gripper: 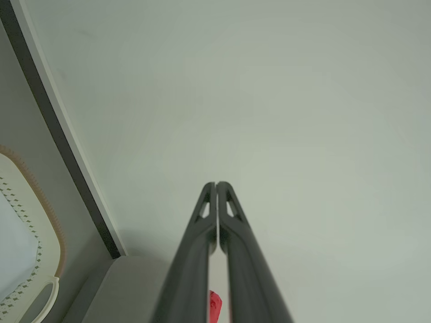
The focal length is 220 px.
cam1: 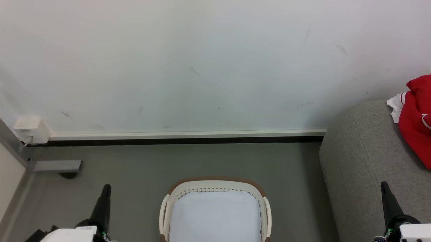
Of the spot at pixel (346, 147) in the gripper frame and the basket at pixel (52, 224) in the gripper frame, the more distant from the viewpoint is the spot at pixel (346, 147) in the gripper frame.
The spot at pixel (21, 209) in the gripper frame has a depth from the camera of 15.8 inches.
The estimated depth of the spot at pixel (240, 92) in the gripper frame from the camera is 21.0 inches.
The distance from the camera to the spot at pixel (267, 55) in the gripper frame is 19.3 inches.
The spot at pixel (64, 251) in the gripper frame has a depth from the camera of 17.1 inches.
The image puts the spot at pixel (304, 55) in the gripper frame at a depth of 19.2 inches.
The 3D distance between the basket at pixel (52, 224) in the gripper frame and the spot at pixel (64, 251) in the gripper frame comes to 2.5 inches.
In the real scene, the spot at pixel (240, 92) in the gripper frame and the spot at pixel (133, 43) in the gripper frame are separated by 10.4 inches, point to point.
